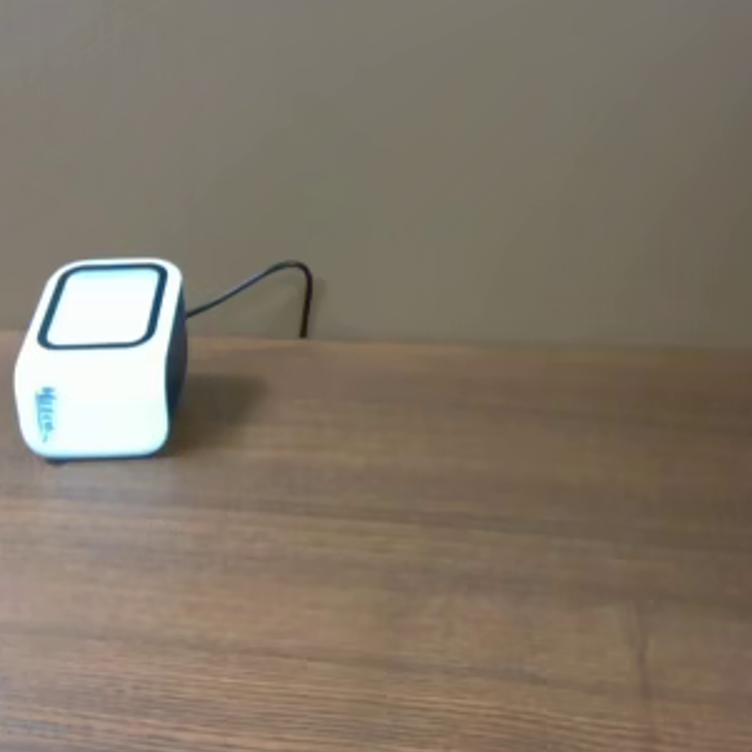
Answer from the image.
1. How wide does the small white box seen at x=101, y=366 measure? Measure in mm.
Around 96 millimetres across.
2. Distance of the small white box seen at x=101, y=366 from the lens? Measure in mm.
471 millimetres from the camera.
